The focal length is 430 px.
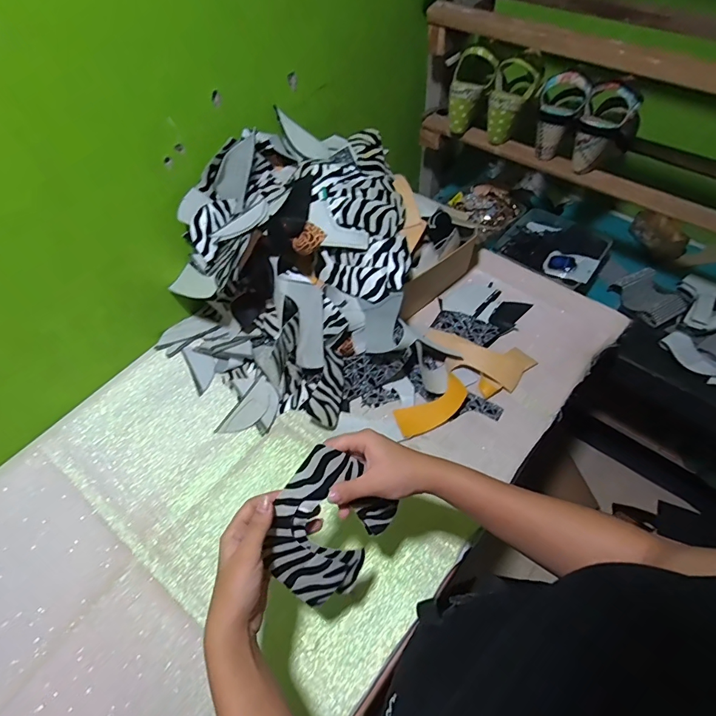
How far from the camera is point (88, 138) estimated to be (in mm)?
539

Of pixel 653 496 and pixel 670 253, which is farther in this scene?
pixel 653 496

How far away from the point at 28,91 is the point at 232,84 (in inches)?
10.24

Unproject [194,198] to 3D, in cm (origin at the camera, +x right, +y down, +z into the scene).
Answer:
(-25.0, -24.3, 66.0)

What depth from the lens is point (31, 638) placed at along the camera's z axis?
53.3cm

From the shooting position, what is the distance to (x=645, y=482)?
1351 mm

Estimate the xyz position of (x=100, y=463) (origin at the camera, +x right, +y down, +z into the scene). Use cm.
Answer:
(-39.0, 15.9, 65.3)

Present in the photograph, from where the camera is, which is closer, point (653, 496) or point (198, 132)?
point (198, 132)

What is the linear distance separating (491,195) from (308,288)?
2.113 ft

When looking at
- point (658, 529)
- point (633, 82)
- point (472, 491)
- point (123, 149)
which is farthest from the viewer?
point (658, 529)

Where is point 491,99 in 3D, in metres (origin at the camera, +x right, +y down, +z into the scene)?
(0.253, -0.488, 0.817)

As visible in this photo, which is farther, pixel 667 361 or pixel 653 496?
pixel 653 496

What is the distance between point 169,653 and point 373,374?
448 mm

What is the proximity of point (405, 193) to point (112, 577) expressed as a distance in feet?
2.26

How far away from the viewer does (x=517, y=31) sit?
0.71 meters

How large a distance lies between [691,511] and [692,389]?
71.7cm

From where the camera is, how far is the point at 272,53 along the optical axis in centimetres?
66.5

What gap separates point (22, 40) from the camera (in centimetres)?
45.0

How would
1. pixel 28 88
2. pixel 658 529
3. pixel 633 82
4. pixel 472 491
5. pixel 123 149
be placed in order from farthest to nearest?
pixel 658 529 > pixel 633 82 > pixel 123 149 > pixel 28 88 > pixel 472 491

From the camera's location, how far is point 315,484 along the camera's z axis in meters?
0.41

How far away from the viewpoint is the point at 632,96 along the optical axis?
2.334 feet

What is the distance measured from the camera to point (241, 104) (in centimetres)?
66.2

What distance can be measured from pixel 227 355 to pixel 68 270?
25.2 centimetres
